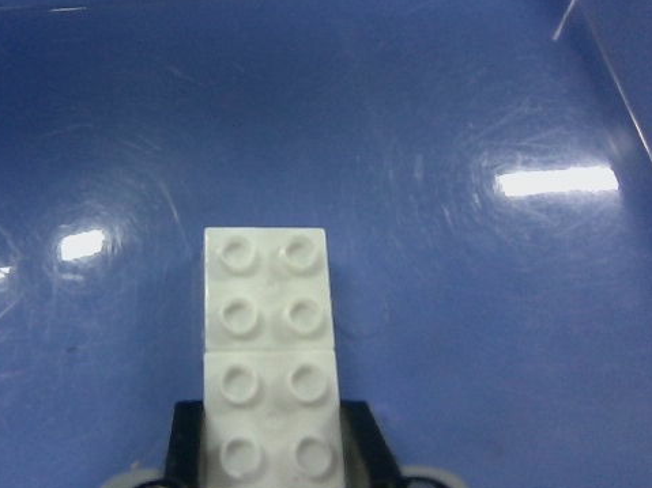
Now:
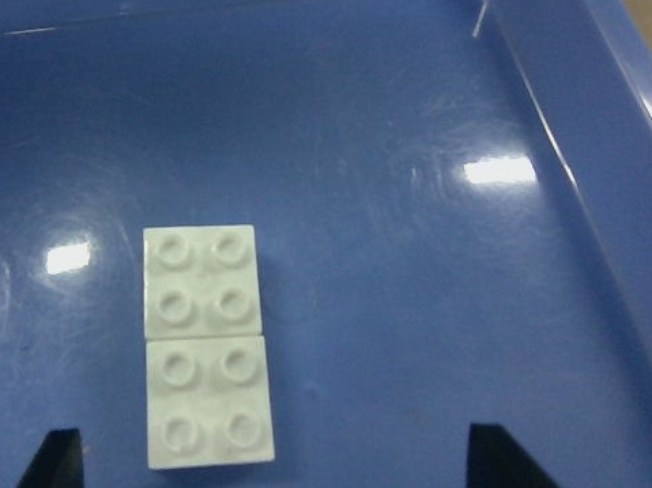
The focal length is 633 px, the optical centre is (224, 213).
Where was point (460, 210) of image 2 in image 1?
[546, 222]
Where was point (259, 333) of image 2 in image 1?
[331, 349]
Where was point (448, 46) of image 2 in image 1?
[534, 45]
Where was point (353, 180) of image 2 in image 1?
[430, 184]
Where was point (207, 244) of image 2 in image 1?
[275, 247]
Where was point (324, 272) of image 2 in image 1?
[397, 283]
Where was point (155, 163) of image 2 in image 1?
[216, 156]
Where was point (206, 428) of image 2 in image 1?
[269, 452]
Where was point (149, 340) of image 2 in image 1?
[208, 350]
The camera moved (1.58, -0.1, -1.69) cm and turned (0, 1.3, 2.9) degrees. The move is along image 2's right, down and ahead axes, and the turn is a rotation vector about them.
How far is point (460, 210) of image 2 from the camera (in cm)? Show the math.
Match in image 1: (546, 222)
Lens distortion: small
Corrected for the turn = (546, 222) rotated by (0, -1.3, -2.9) degrees = (528, 206)
Parallax in x = 528 - 460 = 68 px
Pixels from centre = 528 - 224 = 304 px
Depth = (focal length * move right - pixels from centre * move ahead) / parallax = (633 * 1.58 - 304 * (-1.69)) / 68 = (1000.14 - (-513.76)) / 68 = 1513.9 / 68 = 22.3 cm
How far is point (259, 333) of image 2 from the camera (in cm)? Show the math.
Match in image 1: (331, 349)
Lens distortion: small
Corrected for the turn = (331, 349) rotated by (0, -1.3, -2.9) degrees = (323, 343)
Parallax in x = 323 - 259 = 64 px
Pixels from centre = 323 - 224 = 99 px
Depth = (focal length * move right - pixels from centre * move ahead) / parallax = (633 * 1.58 - 99 * (-1.69)) / 64 = (1000.14 - (-167.31)) / 64 = 1167.45 / 64 = 18.2 cm
